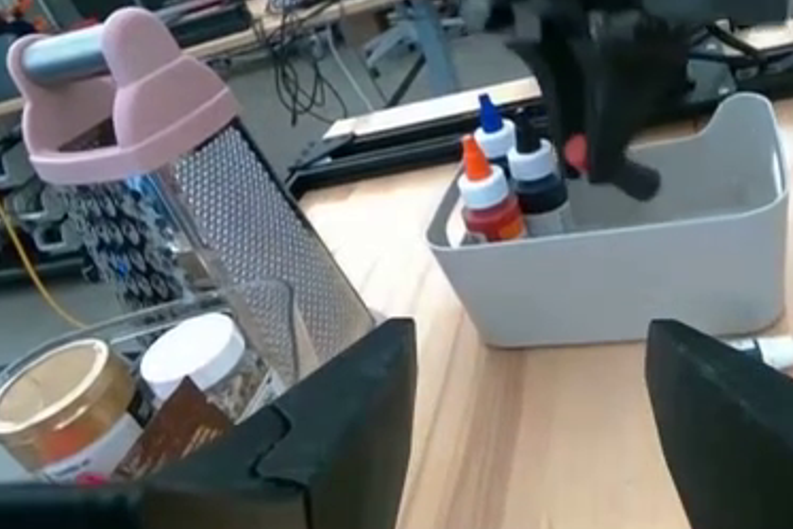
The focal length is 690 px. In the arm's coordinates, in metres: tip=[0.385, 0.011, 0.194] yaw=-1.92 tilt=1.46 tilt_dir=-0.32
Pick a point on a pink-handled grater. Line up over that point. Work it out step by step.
Pink-handled grater: pixel (190, 166)
Going straight down, the gripper lands: below the image
Gap right in the image ~ -0.165 m
Gap up in the image ~ 0.237 m
Image right, in the arm's axes = (cos(yaw), sin(yaw)) = (cos(-1.92), sin(-1.92)) = (-0.342, -0.940)
Image up, in the arm's axes = (-sin(yaw), cos(yaw)) = (0.940, -0.342)
Move = gap right * image right + gap up * image up = -0.165 * (-0.342, -0.940) + 0.237 * (0.940, -0.342) = (0.279, 0.074) m
Goal = tip + move = (0.385, 0.011) + (0.279, 0.074) = (0.664, 0.085) m
Length of the move = sqrt(0.279**2 + 0.074**2) = 0.289 m
Already lined up (within 0.02 m)? 0.289 >= 0.02, so no
